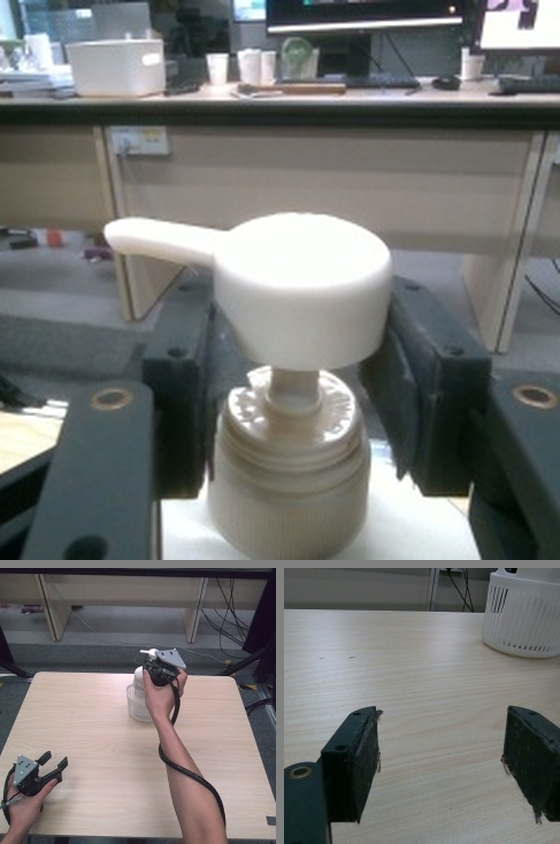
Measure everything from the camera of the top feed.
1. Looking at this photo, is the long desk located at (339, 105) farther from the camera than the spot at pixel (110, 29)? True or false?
False.
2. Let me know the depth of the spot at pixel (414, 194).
About 1.441 metres.
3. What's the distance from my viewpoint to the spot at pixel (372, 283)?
About 0.084 metres.
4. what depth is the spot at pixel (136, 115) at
About 0.941 metres.
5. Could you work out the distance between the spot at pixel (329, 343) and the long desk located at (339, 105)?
About 0.851 metres.
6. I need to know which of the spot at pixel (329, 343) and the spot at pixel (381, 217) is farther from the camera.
The spot at pixel (381, 217).
